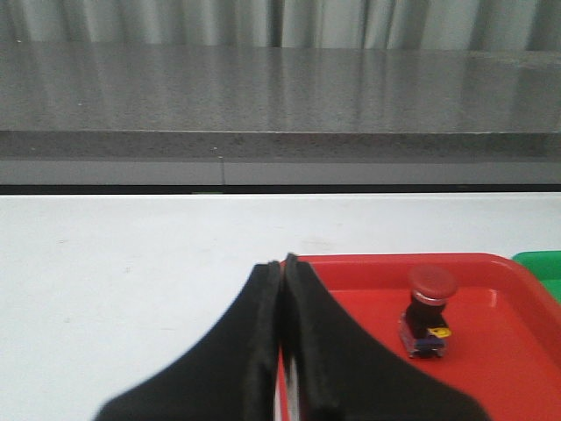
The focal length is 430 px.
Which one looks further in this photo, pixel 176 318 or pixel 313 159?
pixel 313 159

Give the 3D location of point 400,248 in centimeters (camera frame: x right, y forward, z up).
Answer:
(14.7, 53.3, -6.8)

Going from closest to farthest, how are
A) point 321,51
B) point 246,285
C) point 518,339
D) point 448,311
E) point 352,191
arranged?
1. point 246,285
2. point 518,339
3. point 448,311
4. point 352,191
5. point 321,51

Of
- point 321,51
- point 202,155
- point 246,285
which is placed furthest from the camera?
point 321,51

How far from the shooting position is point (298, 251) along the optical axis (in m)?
0.517

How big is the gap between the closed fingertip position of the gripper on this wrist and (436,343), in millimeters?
298

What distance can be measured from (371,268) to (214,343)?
395 mm

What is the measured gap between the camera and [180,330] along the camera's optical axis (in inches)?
15.91

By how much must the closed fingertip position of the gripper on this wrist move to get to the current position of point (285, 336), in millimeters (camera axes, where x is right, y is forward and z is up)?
(1, -8, -3)

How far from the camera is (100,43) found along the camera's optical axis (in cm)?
103.9

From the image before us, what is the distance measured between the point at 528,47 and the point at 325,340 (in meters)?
1.334

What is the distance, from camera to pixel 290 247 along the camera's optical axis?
0.522m

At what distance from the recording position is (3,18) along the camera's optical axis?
1004mm

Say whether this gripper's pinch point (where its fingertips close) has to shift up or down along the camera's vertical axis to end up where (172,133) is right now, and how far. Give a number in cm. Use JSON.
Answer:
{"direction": "up", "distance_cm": 11.2}

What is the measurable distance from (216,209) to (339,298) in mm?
227

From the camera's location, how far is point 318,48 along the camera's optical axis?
1.093m

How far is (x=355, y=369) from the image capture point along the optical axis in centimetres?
6.4

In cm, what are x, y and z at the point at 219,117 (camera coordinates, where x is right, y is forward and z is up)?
(-9.0, 63.1, 11.1)

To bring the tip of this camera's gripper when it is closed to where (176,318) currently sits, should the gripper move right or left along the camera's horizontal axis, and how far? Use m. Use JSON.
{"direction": "left", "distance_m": 0.100}

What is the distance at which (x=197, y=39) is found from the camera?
1.077 m

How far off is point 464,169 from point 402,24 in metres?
0.615

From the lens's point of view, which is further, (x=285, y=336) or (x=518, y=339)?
(x=518, y=339)

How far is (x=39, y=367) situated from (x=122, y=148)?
0.300 metres

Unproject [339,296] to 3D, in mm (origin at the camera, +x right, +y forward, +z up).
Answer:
(61, 446, -106)

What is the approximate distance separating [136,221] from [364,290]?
29.9 cm

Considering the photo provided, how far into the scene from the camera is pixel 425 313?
0.358m
